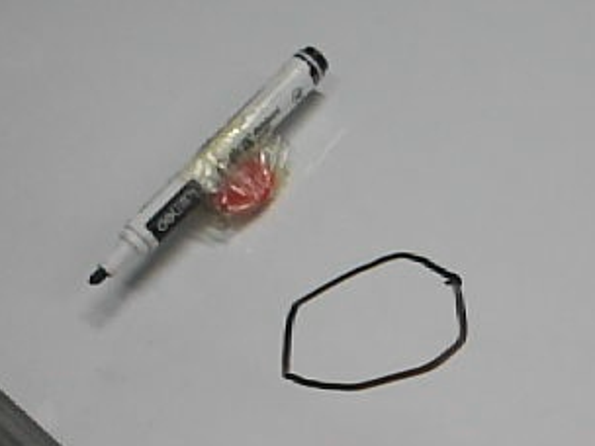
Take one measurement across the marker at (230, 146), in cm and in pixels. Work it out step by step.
Real size ≈ 13.7 cm
Endpoints: (97, 283), (321, 53)
Apparent size = √((321 - 97)² + (283 - 53)²) = 321 px
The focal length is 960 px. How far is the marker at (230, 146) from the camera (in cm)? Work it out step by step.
Depth = focal length · real size / apparent size = 960 · 13.7 / 321 = 41.0 cm
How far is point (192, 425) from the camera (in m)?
0.36
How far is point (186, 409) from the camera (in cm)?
36.6
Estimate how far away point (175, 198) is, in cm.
39.2
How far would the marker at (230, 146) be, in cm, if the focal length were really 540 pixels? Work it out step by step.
Depth = focal length · real size / apparent size = 540 · 13.7 / 321 = 23.0 cm
